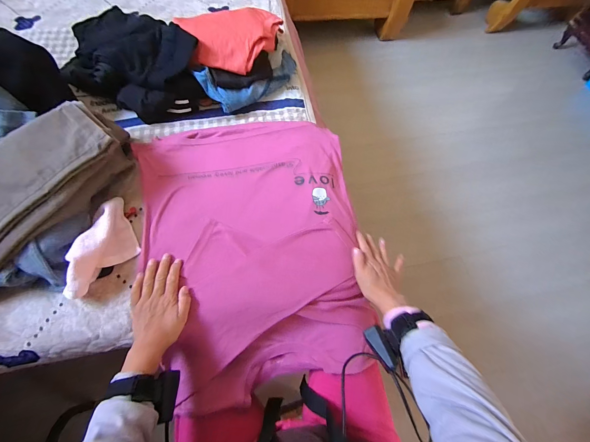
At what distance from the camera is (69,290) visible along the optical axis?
43.8 cm

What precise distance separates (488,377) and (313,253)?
118.7 cm

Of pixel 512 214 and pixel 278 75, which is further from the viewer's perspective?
pixel 512 214

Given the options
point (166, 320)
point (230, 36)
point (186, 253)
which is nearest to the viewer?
point (166, 320)

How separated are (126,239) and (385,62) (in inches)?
82.27

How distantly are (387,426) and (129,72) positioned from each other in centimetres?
89.6

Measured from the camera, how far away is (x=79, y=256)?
1.457 ft

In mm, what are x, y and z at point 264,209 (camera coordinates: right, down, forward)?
(-64, -24, 572)

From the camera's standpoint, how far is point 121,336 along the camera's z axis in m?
0.46

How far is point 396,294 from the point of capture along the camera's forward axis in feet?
1.61

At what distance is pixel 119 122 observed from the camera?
24.86 inches

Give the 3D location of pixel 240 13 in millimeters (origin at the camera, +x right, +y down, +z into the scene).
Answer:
(-136, -516, 665)

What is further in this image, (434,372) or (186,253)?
(186,253)

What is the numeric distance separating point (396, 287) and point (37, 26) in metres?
1.23

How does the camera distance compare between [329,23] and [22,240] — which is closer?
[22,240]

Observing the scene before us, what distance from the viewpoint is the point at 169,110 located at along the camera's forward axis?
25.61 inches

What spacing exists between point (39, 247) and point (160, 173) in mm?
237

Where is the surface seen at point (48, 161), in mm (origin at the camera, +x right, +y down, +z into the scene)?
(-426, -102, 463)

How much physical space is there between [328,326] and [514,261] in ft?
5.27

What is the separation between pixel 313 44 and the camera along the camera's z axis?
1.87m

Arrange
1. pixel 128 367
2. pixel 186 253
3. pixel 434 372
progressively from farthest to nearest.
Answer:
pixel 186 253, pixel 128 367, pixel 434 372

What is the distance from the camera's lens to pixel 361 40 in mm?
1853

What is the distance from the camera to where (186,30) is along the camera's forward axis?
0.63m
